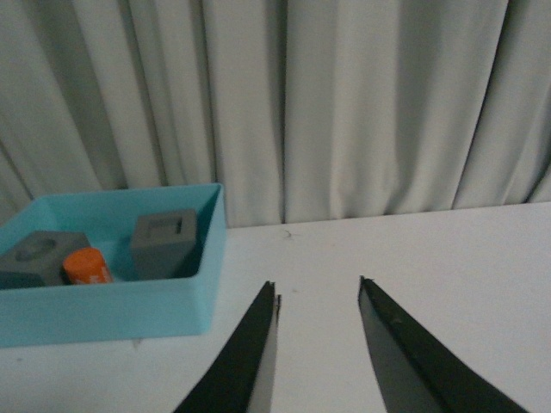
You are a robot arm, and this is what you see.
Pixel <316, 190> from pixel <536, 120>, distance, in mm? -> 390 millimetres
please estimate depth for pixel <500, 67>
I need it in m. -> 0.507 metres
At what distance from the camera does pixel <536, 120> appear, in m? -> 0.575 metres
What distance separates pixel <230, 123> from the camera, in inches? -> 21.0 inches
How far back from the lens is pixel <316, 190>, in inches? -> 24.3 inches
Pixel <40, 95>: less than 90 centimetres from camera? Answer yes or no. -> yes
